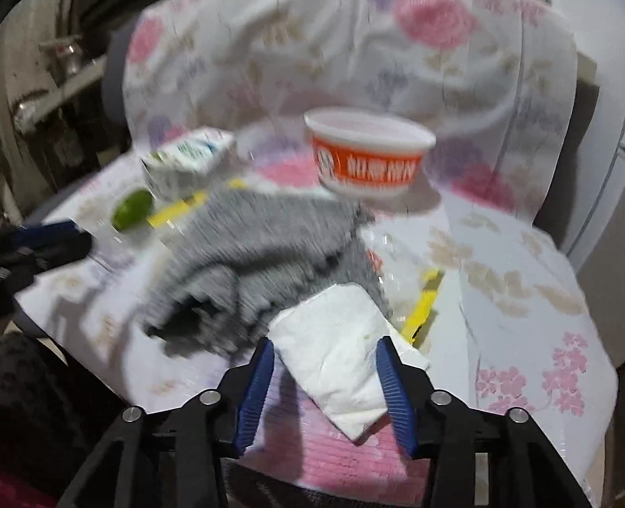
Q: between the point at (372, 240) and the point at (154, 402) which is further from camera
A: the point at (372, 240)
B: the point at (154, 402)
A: A: the point at (372, 240)
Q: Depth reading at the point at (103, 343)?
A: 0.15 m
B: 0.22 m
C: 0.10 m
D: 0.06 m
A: A: 0.15 m
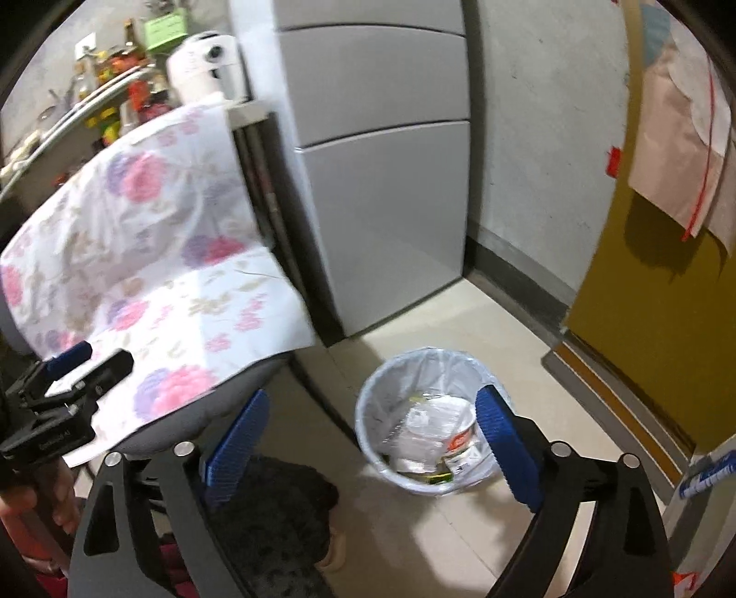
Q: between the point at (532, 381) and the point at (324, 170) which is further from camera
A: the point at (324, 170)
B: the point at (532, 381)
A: B: the point at (532, 381)
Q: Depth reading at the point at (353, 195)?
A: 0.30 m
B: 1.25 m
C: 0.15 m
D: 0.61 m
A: D: 0.61 m
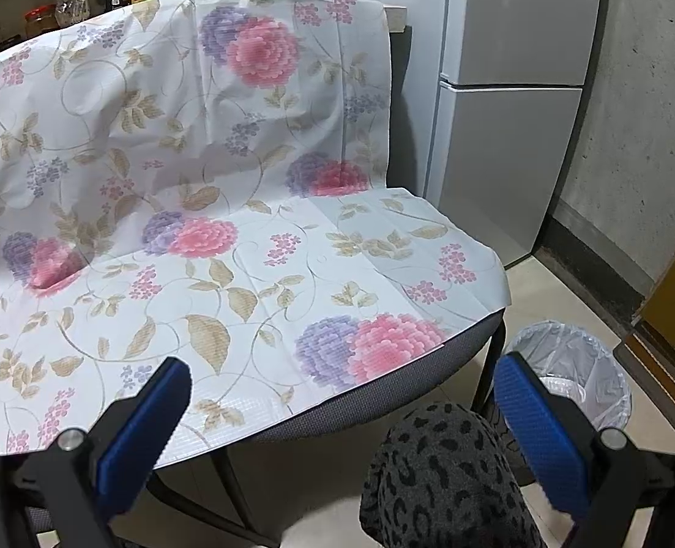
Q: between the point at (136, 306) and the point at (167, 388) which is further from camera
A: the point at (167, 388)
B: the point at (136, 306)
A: B: the point at (136, 306)
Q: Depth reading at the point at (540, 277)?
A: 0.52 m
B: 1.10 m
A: B: 1.10 m
